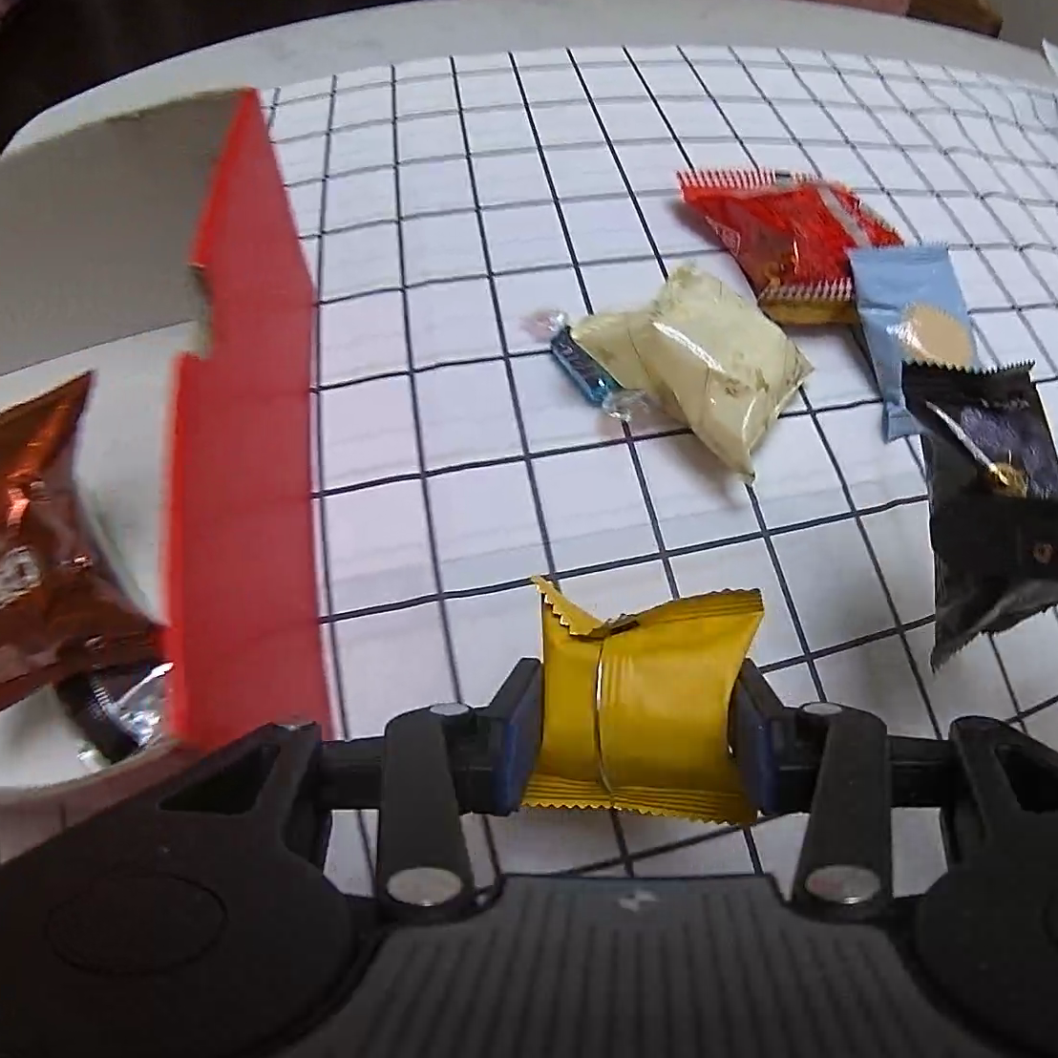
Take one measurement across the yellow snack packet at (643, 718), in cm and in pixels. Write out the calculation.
Physical size ≈ 4.4 cm
Edge pixels: (638, 814), (650, 610)
Apparent size = √((650 - 638)² + (814 - 610)²) = 204 px
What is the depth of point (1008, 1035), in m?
0.037
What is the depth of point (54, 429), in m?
0.156
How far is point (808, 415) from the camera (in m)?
0.282
